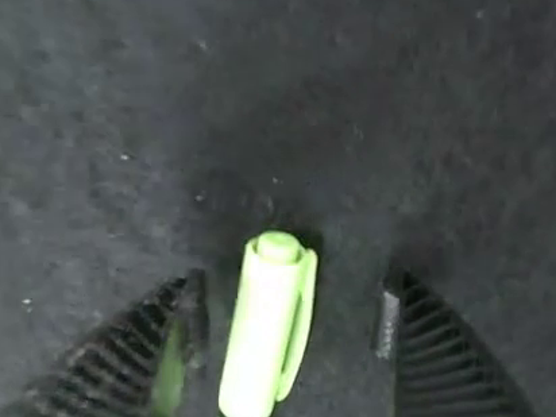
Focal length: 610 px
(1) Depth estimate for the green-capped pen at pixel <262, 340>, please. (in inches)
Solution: around 4.8 inches
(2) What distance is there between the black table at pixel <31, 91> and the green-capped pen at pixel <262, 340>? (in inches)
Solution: around 2.6 inches
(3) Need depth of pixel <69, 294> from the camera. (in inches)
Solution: around 5.3 inches
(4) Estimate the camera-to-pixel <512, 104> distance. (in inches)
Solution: around 4.4 inches
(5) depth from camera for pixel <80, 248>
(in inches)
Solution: around 5.1 inches
